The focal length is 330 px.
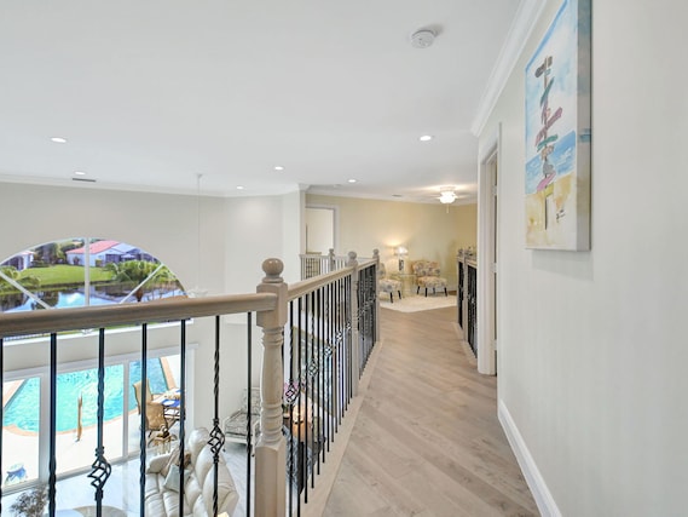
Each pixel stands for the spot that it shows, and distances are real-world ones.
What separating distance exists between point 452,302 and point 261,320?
675 cm

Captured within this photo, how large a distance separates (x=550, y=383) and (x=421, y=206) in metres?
7.55

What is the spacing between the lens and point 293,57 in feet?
6.69

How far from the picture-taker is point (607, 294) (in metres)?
1.02

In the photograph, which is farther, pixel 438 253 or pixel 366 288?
pixel 438 253

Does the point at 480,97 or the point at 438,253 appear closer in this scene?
the point at 480,97

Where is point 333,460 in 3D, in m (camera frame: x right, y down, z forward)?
(-0.06, 1.18, 1.95)

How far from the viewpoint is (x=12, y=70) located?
2189 millimetres

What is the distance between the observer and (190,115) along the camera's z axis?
2970 mm

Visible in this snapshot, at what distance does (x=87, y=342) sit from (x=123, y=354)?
65 cm

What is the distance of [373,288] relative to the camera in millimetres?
3926

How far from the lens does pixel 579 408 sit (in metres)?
1.21

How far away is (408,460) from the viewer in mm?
1951

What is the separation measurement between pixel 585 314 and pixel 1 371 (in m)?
1.69

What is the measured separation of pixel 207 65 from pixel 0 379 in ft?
6.67

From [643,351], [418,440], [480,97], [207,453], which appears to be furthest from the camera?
[207,453]

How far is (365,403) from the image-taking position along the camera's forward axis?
264 cm

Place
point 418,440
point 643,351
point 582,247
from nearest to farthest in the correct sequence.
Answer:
point 643,351, point 582,247, point 418,440

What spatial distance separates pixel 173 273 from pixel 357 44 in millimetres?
6360

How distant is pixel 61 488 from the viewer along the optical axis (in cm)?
551

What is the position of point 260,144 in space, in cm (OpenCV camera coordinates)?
(-97, -132, 385)

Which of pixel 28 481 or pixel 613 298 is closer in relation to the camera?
pixel 613 298

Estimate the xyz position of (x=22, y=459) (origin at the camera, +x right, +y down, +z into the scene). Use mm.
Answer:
(-5504, 3434, 5671)
